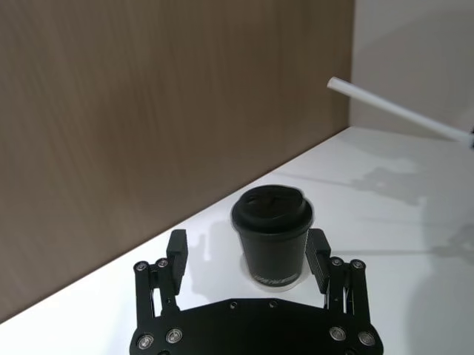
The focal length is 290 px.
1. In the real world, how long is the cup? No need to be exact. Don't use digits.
one hundred fifteen millimetres
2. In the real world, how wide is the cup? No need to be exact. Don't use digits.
seventy-six millimetres
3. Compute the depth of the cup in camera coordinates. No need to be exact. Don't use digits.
two hundred eighty-one millimetres
